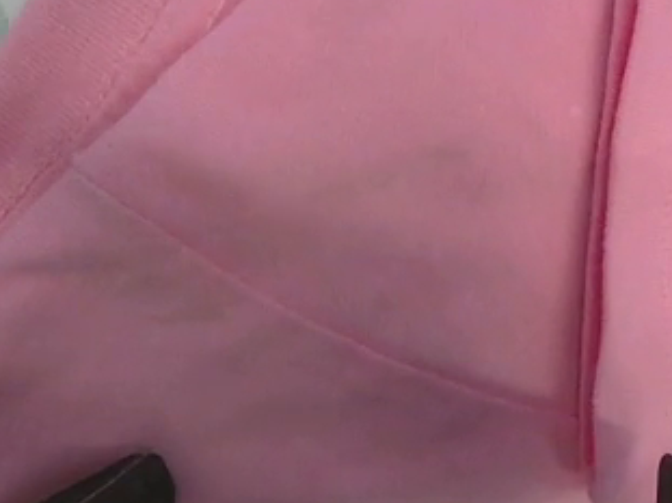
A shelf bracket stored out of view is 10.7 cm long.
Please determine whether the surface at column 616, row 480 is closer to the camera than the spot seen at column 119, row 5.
no

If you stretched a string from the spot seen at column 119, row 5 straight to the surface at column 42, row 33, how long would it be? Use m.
It comes to 0.012 m.

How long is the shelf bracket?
The shelf bracket is 10.7 cm long.

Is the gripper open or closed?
Open

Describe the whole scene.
Pink fabric fills nearly all of the view, with a curved seam crossing it and a ribbed-looking band at the upper left. A raised fold or edge runs down the right side. Dark gripper tips show at the bottom left and at the right edge near the bottom.

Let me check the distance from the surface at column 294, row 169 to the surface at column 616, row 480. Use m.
Around 0.092 m.

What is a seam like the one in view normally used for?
Joining pieces of fabric

